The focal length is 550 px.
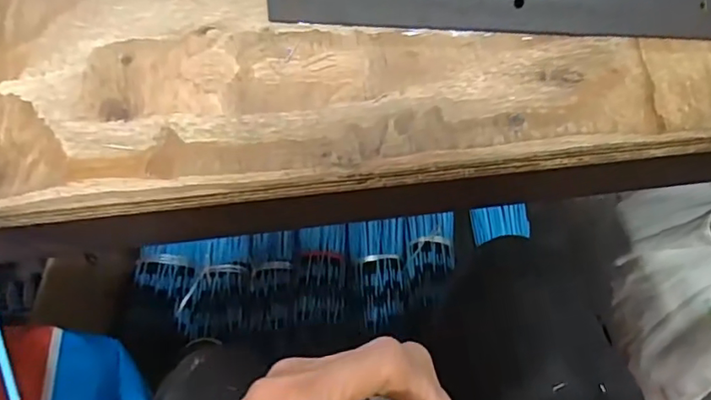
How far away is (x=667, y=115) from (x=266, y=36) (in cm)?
21.7

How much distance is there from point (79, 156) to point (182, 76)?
0.06 m

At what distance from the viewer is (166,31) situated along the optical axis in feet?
1.04

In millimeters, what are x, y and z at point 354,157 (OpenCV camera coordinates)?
(0, -20, 268)

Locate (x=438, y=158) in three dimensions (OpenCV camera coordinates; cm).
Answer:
(4.1, -2.0, 26.5)

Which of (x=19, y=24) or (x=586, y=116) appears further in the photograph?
(x=19, y=24)

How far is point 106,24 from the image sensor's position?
321mm

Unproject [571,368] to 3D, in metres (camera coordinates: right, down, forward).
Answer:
(0.134, 0.104, 0.324)

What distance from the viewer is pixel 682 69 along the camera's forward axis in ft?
0.91

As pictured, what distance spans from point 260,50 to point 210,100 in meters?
0.04

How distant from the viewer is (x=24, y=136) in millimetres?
287

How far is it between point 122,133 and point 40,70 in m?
0.06

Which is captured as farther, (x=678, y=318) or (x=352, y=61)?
(x=678, y=318)

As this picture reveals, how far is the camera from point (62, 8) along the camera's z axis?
32.8cm

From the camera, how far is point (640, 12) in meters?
0.29

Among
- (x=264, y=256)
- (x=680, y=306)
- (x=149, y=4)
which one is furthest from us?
(x=264, y=256)

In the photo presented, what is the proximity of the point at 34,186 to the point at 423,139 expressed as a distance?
7.06 inches

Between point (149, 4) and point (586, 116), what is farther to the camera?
point (149, 4)

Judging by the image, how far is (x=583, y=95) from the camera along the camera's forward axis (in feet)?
0.91

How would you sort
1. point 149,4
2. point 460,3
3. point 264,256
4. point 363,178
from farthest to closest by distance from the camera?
1. point 264,256
2. point 149,4
3. point 460,3
4. point 363,178

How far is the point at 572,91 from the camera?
10.92 inches

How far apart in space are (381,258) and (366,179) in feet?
2.39

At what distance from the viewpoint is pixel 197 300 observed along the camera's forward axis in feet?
3.28
